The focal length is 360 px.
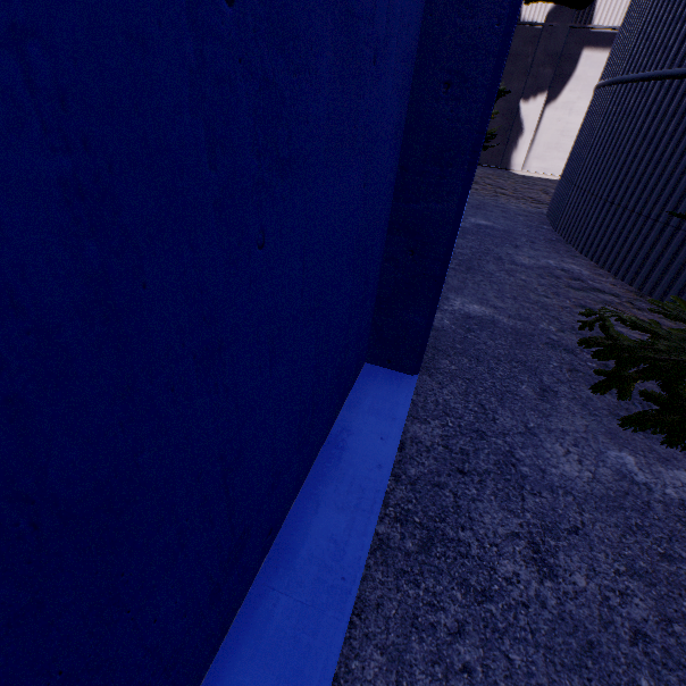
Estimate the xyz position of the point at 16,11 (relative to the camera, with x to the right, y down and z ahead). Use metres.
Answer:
(-0.35, -0.36, 0.39)

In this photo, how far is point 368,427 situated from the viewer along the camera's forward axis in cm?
274

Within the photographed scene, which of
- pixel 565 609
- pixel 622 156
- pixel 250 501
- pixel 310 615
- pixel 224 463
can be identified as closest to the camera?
pixel 224 463

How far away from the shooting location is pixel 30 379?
1.65ft

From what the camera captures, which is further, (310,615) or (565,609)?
(565,609)

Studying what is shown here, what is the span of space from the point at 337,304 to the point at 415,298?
1171 millimetres

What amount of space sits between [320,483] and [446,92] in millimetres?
2520

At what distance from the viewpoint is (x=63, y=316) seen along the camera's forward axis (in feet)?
1.72

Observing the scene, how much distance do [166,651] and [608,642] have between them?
2.04 metres

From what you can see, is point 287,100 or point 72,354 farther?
point 287,100

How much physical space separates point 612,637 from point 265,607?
1.72m

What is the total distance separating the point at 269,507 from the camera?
1.73m

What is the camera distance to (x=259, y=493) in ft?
5.04

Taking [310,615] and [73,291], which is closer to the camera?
[73,291]

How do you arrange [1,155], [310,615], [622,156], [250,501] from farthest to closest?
[622,156], [310,615], [250,501], [1,155]

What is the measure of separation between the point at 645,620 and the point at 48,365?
2.79 meters

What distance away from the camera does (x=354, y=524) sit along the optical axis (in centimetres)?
210

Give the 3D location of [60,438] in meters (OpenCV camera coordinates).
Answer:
(-0.45, 0.15, 0.57)

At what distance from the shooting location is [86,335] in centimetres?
57

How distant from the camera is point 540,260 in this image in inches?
259

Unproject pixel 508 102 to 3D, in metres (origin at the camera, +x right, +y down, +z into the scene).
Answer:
(7.14, -10.36, 16.00)

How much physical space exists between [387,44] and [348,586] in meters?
2.56

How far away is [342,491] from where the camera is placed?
2269 mm
